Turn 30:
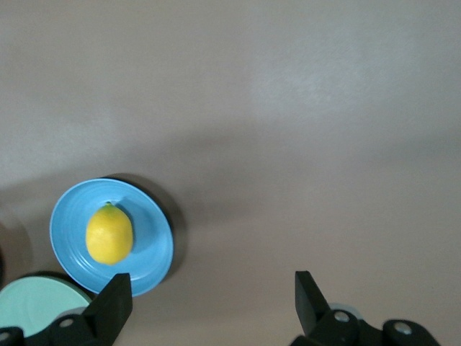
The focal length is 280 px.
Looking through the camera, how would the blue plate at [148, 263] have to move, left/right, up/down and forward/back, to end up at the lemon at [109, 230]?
0.04 metres to the left, 0.06 metres up, 0.06 metres back

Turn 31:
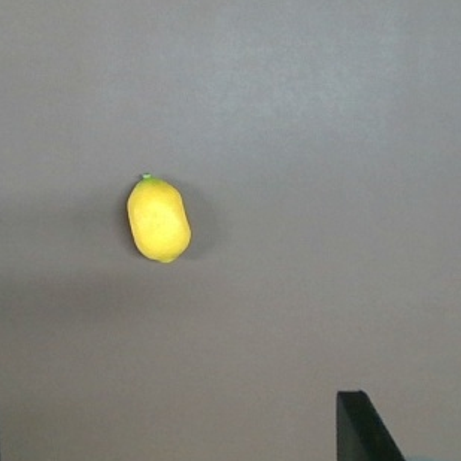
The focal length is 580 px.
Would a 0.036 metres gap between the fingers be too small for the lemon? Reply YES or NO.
YES

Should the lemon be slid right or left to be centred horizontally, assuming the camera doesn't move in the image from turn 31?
right

